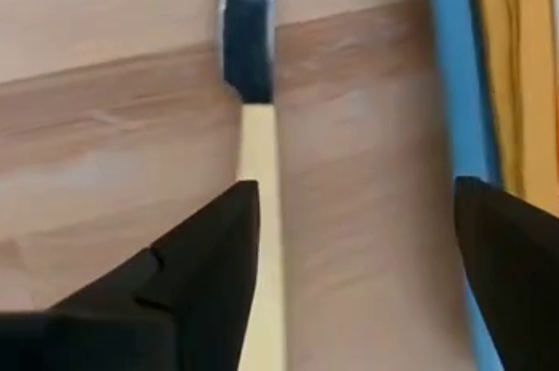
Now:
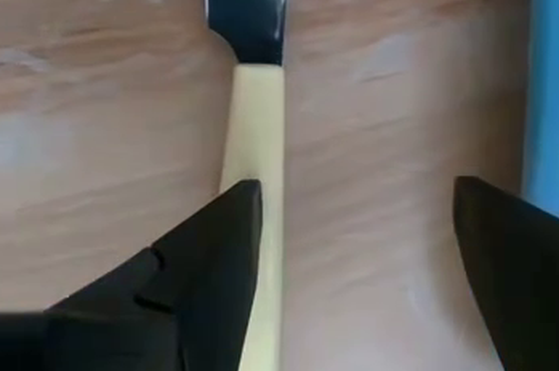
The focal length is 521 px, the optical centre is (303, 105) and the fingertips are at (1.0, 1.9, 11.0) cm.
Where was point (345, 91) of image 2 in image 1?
[322, 132]
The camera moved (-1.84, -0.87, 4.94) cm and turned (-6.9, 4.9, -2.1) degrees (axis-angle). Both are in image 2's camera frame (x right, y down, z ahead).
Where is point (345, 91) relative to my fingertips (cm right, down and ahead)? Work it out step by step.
Match in image 1: (322, 132)
Lens distortion: small
With the camera's turn undone = (322, 132) rotated by (6.9, -4.9, 2.1) degrees = (278, 69)
Disparity in x = 278 − 345 = -67 px
Pixels from centre = 278 − 303 = -25 px
Depth = (focal length × move right − pixels from centre × move ahead) ÷ disparity = (521 × (-1.84) − (-25) × 4.94) ÷ (-67) = (-958.64 − (-123.5)) ÷ (-67) = -835.14 ÷ (-67) = 12.5 cm
Right of the camera = (x − centre x) × depth ÷ focal length = (345 − 303) × 12.5 ÷ 521 = 1.0 cm
Down from the camera = (y − centre y) × depth ÷ focal length = (91 − 105) × 12.5 ÷ 521 = -0.3 cm
Offset = (right, down, depth) − fingertips = (1.0, -0.3, 12.5) − (1.0, 1.9, 11.0) = (0.0, -2.2, 1.5) cm
Between the fingers? no
